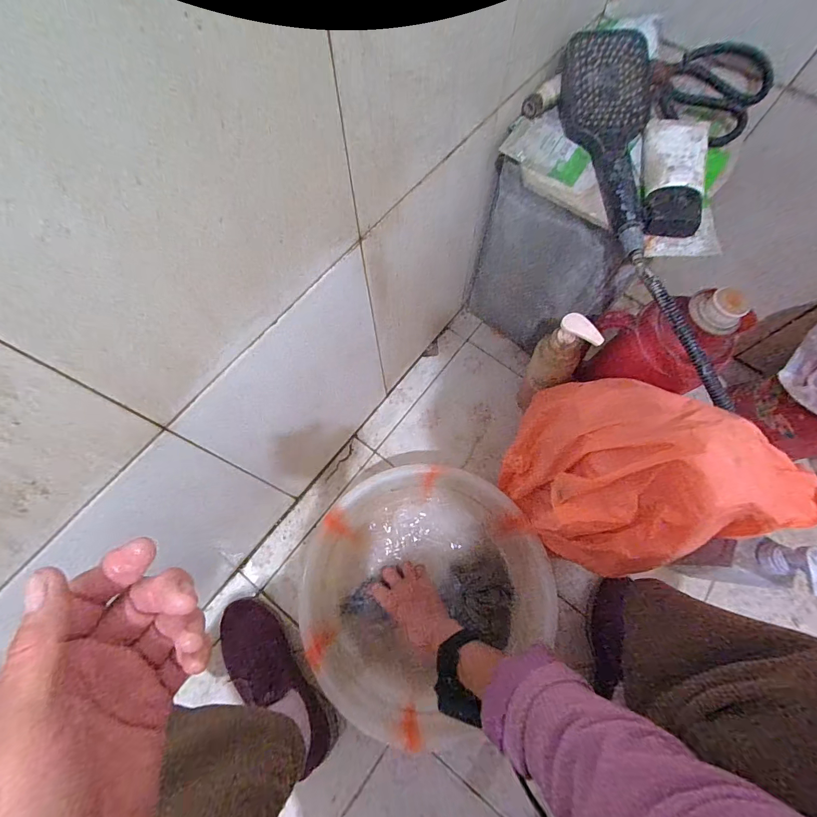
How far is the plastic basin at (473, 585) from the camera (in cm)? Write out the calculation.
Edge pixels: (423, 463), (423, 751)
Real size ≈ 43.2 cm
Size in the image = 751 − 463 = 288 px
Focal length ≈ 400 px
Depth = focal length × real size / size in the image = 400 × 43.2 / 288 = 60.0 cm
